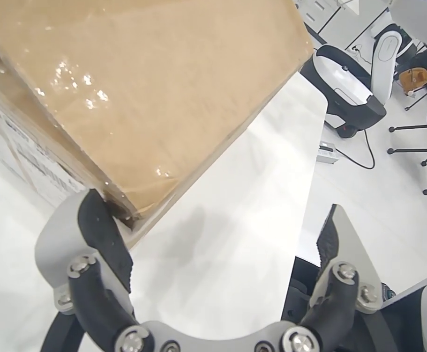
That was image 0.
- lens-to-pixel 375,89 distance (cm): 165
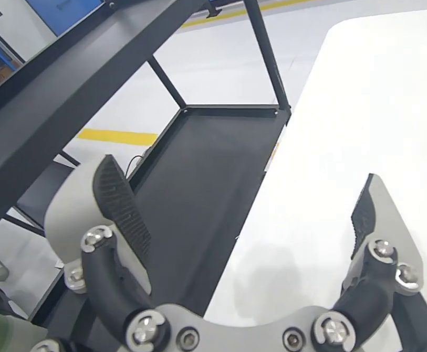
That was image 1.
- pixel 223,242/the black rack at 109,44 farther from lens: pixel 223,242
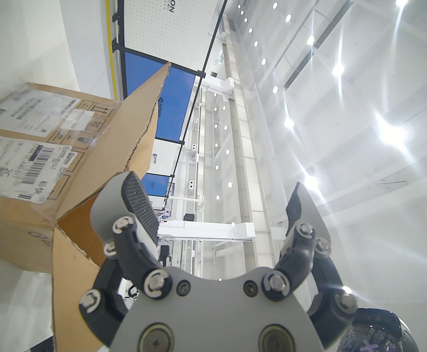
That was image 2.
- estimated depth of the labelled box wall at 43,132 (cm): 20
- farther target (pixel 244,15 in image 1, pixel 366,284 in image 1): pixel 244,15 in image 1
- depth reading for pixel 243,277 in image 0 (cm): 29
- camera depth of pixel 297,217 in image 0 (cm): 38
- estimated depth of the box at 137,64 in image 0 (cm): 12
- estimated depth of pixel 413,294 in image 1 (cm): 7
